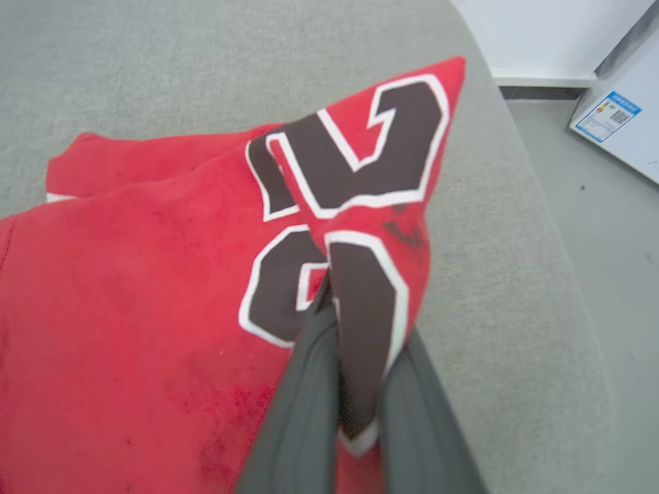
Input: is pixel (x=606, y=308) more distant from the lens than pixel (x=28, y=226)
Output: Yes
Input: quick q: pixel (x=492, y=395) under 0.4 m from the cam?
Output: Yes
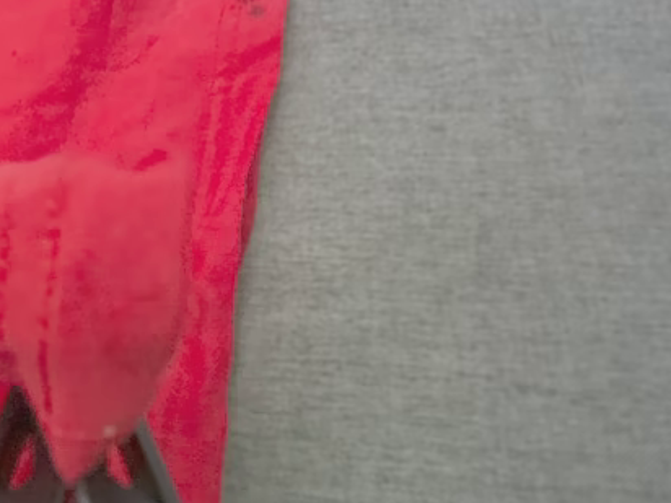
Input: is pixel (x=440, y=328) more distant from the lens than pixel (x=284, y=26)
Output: No
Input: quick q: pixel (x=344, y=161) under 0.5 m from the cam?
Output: Yes
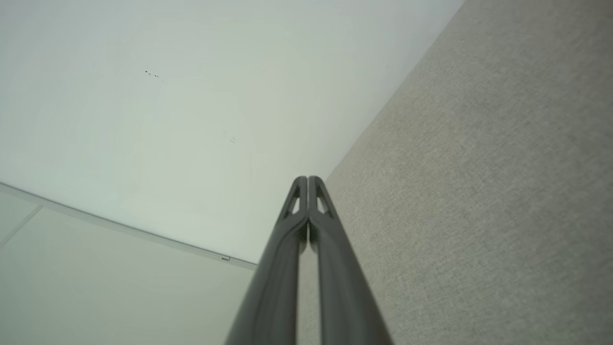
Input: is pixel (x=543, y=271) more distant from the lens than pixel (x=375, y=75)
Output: No
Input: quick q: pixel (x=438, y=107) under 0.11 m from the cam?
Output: No
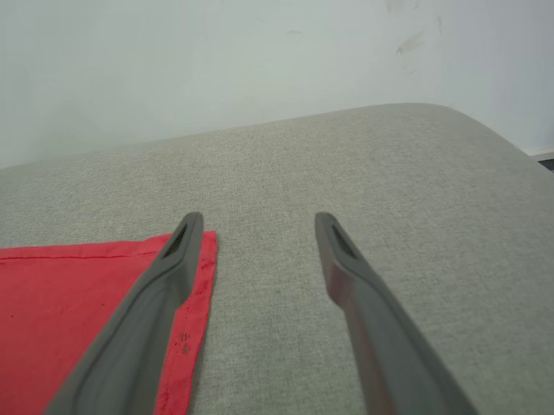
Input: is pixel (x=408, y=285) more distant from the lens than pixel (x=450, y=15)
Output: No
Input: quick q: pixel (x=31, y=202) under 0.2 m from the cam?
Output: No
